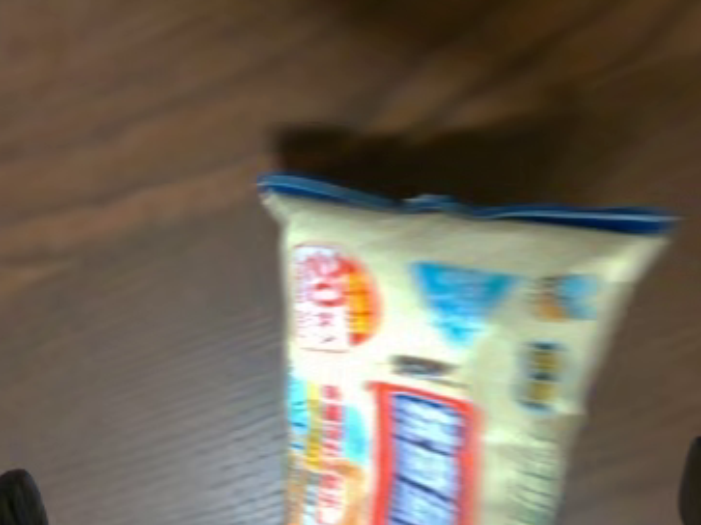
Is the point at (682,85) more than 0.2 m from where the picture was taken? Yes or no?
yes
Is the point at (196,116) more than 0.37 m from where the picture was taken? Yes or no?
no
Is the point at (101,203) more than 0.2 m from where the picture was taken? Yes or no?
yes
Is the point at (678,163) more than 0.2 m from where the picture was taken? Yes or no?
yes
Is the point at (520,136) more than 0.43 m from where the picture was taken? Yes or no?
no
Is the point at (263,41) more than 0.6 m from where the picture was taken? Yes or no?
no
